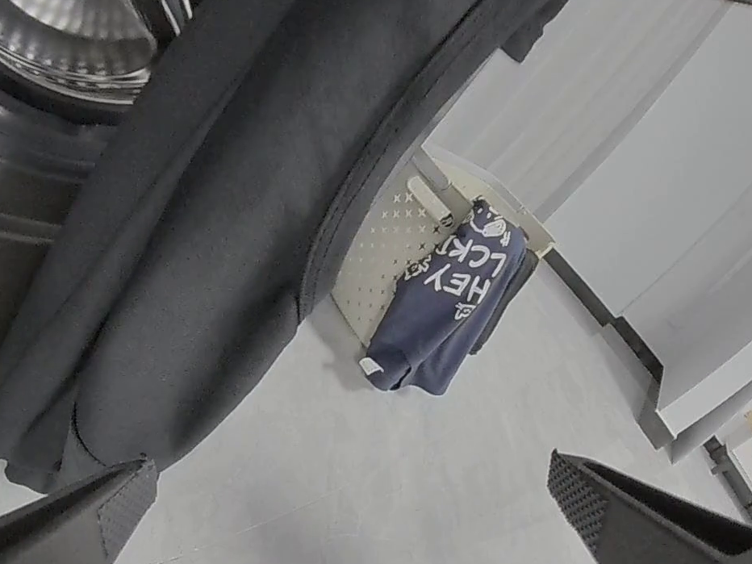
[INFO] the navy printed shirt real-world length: 329 millimeters
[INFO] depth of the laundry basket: 737 millimeters
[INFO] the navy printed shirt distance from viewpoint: 635 millimeters
